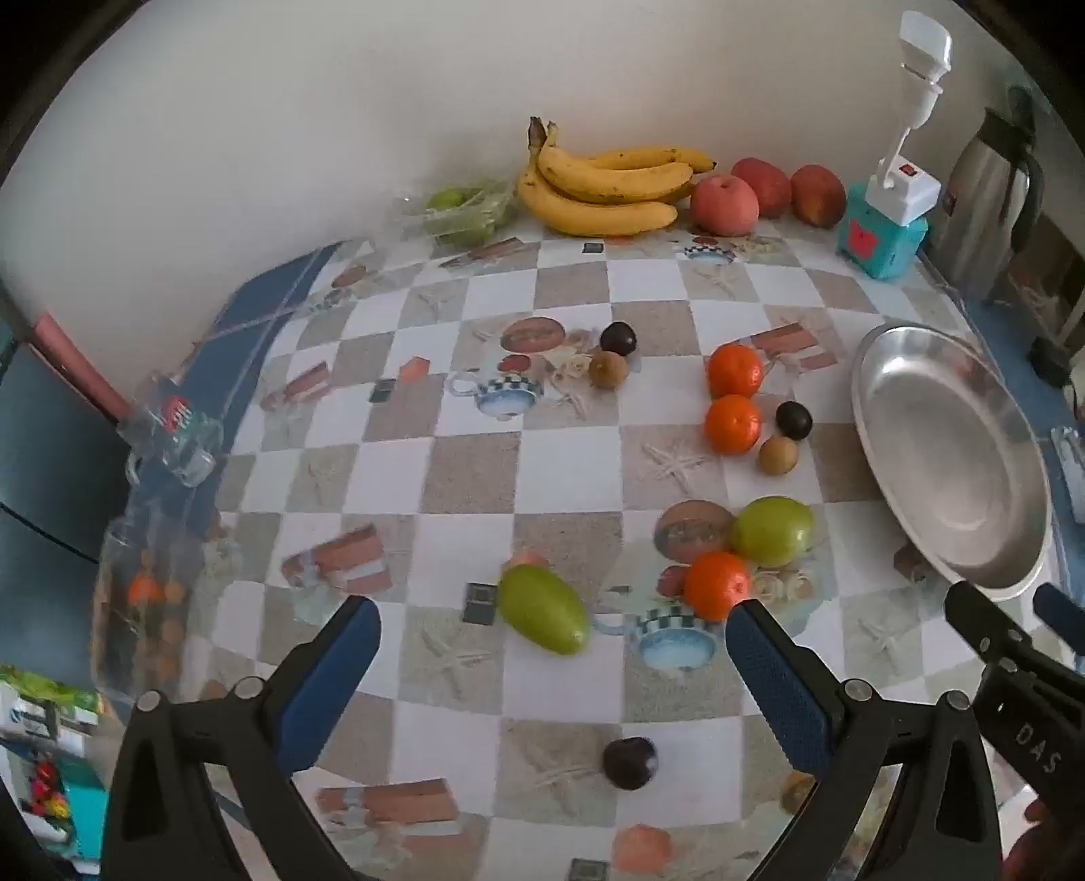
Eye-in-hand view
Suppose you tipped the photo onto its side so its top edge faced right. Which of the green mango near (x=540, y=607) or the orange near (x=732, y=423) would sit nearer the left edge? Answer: the green mango
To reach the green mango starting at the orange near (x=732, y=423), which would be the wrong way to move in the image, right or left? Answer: right
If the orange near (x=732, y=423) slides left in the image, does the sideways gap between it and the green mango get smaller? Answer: yes
